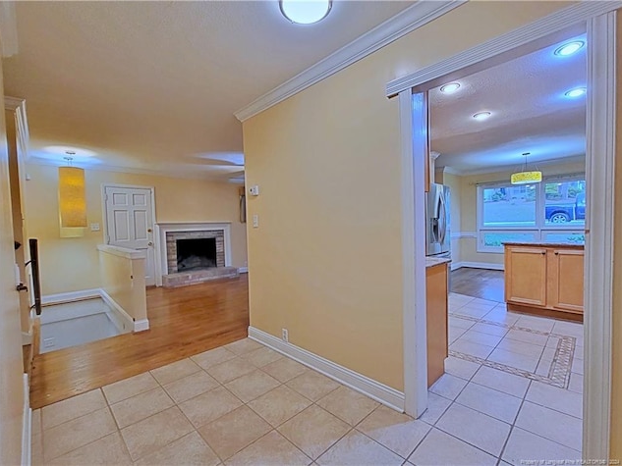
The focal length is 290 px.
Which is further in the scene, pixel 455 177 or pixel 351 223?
pixel 455 177

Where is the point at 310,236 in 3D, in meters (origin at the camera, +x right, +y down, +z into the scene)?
(-0.01, 0.03, 2.36)

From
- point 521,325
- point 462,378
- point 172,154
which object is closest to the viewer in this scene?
point 462,378

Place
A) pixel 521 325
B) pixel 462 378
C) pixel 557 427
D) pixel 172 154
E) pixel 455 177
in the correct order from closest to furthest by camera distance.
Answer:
1. pixel 557 427
2. pixel 462 378
3. pixel 521 325
4. pixel 172 154
5. pixel 455 177

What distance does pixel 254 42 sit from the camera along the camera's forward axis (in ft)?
5.98

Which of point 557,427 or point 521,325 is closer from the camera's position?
point 557,427

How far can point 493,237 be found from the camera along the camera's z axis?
269 inches

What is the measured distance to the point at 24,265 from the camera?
9.53 ft

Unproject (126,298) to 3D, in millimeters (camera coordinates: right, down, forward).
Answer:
(-2308, 822, 3688)

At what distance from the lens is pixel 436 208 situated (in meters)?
4.52

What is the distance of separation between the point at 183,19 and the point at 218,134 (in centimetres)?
215

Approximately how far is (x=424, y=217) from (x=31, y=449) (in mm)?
2492

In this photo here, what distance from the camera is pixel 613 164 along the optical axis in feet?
3.65

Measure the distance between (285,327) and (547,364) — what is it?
7.08 ft

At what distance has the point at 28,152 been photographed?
13.6 feet

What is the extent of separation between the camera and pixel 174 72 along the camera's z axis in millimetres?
2140

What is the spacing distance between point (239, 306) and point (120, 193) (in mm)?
3301

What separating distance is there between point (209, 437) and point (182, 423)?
232 millimetres

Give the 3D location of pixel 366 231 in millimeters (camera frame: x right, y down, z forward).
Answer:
(365, -13, 1949)

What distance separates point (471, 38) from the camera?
4.74 feet

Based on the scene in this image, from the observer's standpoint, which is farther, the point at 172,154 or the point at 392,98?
the point at 172,154

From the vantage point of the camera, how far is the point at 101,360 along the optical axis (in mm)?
2617

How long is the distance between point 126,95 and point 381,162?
2240mm
